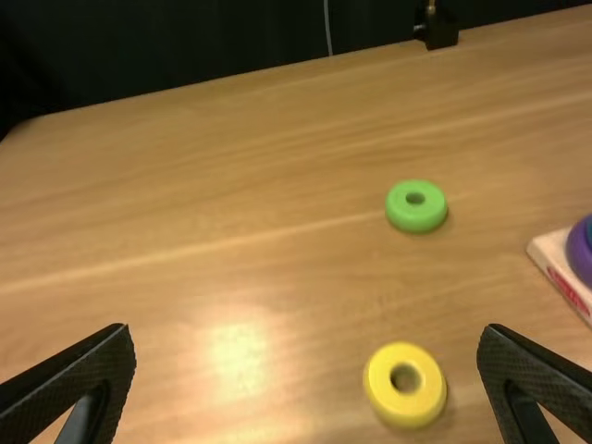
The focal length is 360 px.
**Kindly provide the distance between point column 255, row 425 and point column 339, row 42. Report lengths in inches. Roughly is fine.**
Somewhere around 23 in.

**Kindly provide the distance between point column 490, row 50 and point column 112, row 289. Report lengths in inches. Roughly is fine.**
Somewhere around 22 in.

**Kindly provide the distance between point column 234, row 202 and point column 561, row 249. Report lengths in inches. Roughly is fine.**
Somewhere around 11 in.

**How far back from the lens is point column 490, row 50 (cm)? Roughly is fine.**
It's 51 cm away.

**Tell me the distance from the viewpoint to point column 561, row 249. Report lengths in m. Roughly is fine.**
Close to 0.26 m.

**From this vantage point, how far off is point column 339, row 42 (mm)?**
Close to 604 mm.

